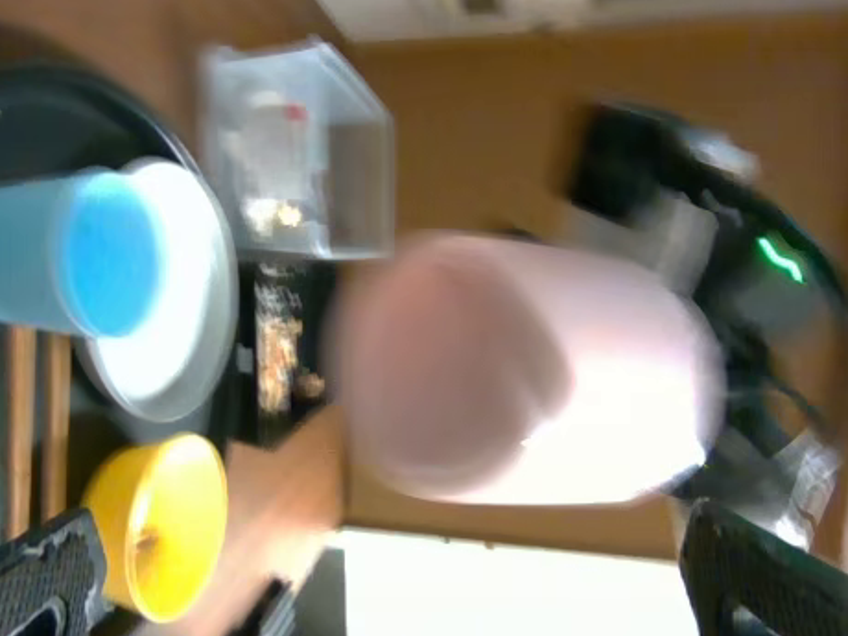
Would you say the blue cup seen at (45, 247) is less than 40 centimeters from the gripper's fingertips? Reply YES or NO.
YES
